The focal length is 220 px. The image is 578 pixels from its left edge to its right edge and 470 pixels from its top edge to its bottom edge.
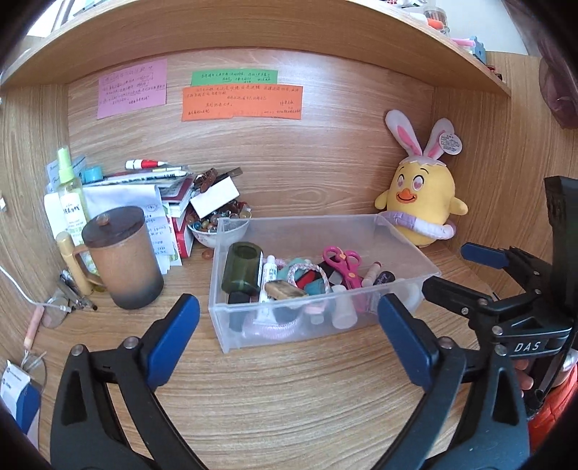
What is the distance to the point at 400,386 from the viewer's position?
6.66 inches

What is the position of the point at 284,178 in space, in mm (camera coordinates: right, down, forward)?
(-10, -105, 412)

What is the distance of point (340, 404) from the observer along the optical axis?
0.159 metres

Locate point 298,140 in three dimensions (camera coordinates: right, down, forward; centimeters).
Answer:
(1.7, -17.1, 38.1)

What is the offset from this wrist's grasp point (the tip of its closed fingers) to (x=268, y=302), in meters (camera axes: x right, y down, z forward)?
(-0.017, 0.023, 0.049)

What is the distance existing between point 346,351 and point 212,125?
388 mm

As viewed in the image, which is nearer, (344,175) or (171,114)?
(171,114)

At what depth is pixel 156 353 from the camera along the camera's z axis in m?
0.062

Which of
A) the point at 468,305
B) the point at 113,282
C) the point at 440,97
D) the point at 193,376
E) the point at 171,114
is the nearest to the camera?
the point at 468,305

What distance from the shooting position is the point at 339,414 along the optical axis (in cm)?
15.0

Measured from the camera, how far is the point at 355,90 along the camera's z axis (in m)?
0.348

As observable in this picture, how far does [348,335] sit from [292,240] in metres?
0.164

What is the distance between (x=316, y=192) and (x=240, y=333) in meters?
0.322

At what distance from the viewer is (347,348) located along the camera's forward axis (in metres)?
0.218

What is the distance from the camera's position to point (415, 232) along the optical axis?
0.347 m

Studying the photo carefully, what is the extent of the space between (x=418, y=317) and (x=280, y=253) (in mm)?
231

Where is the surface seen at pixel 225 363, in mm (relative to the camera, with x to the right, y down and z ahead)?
(-66, 134, 194)

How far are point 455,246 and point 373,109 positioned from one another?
33.7 centimetres

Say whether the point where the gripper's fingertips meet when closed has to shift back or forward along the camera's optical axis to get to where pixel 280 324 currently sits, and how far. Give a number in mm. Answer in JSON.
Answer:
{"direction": "forward", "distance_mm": 69}

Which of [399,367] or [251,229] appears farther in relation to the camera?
[251,229]

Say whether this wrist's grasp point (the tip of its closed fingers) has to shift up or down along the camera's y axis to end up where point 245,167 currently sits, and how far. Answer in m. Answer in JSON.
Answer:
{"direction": "up", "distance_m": 0.155}

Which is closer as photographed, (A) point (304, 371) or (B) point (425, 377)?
(B) point (425, 377)

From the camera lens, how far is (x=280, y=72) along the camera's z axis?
30.8 cm

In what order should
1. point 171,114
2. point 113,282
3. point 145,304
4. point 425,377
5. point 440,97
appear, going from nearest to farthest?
point 425,377
point 113,282
point 145,304
point 171,114
point 440,97

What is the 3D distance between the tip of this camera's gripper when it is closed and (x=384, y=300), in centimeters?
5.7

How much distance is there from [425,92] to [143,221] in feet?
1.952

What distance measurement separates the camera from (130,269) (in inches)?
8.19
